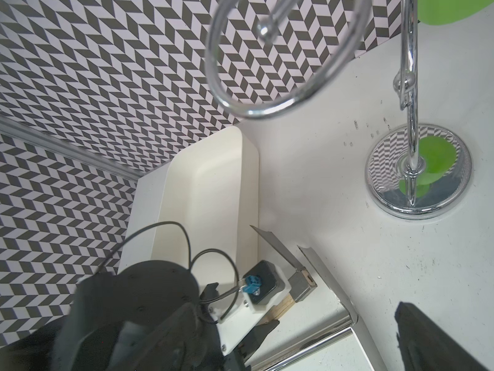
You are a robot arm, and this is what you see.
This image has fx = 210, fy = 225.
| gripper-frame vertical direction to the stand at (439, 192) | down |
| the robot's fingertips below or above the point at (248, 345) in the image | above |
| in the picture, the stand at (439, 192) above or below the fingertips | above |
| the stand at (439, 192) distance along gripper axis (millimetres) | 189 |
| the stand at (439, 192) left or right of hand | right |
